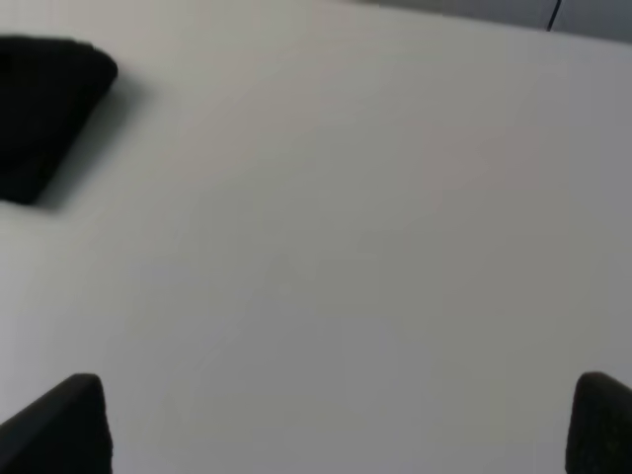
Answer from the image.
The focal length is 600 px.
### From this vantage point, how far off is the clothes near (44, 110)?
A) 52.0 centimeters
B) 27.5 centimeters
A

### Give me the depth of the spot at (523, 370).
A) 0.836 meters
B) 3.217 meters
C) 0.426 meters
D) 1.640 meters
C

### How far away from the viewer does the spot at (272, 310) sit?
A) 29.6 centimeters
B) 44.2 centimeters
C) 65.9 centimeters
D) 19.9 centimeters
B

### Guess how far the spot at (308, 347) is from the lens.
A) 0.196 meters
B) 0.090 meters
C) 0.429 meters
C

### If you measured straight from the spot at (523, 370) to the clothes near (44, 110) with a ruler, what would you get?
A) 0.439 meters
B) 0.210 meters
A

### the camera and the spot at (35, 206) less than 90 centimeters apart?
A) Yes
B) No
A

